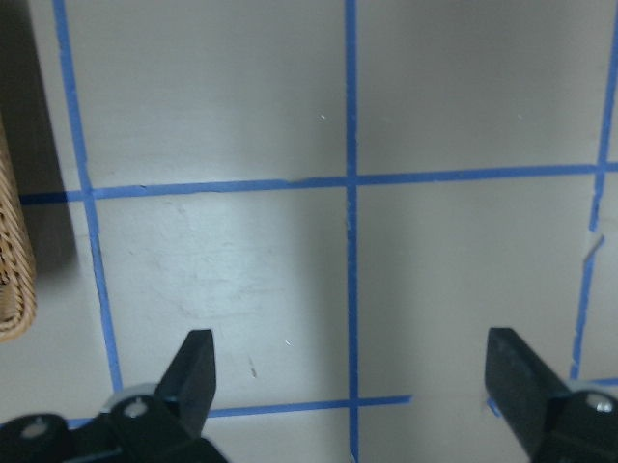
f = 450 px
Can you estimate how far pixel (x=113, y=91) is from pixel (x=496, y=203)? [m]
About 0.359 metres
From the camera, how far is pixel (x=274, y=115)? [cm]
About 39.4 centimetres
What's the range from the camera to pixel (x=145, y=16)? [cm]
About 37.1 centimetres
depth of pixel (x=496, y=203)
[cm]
About 42.4 centimetres
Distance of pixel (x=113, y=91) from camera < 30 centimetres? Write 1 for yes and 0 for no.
0
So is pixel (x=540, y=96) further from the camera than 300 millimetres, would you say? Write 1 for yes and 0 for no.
1
